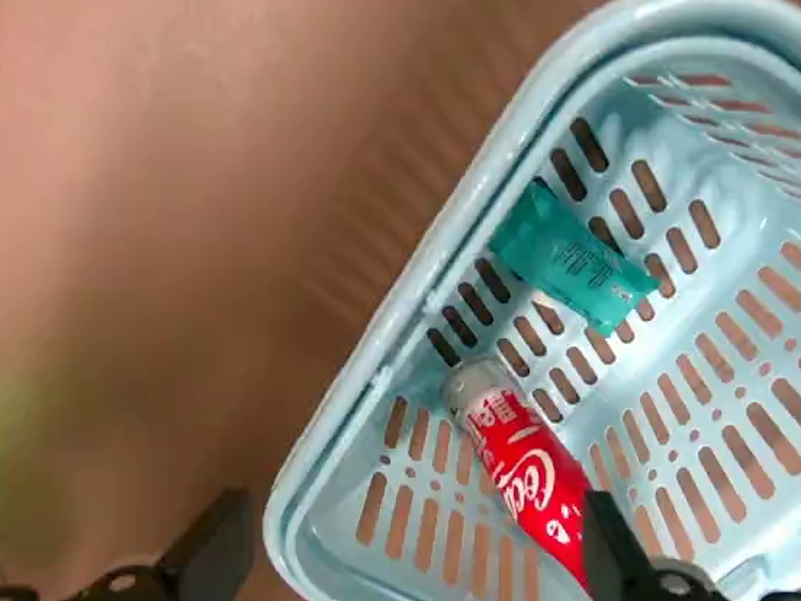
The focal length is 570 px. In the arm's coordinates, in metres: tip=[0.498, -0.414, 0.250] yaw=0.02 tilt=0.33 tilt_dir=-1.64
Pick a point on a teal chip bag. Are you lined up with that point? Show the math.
Teal chip bag: pixel (540, 243)
Spot straight below the gripper: (455, 226)
Offset right in the picture ≈ 0.055 m
Offset up in the picture ≈ -0.002 m
Picture right, in the arm's axes = (cos(yaw), sin(yaw)) = (cos(0.02), sin(0.02)) = (1.000, 0.020)
Picture up, in the arm's axes = (-sin(yaw), cos(yaw)) = (-0.020, 1.000)
Move = offset right · picture right + offset up · picture up = 0.055 · (1.000, 0.020) + (-0.002) · (-0.020, 1.000) = (0.055, -0.001) m
New position = tip + move = (0.498, -0.414) + (0.055, -0.001) = (0.553, -0.415) m
Length of the move = √(0.055² + (-0.001)²) = 0.055 m
Lined up (within 0.02 m)? 0.055 ≥ 0.02, so no
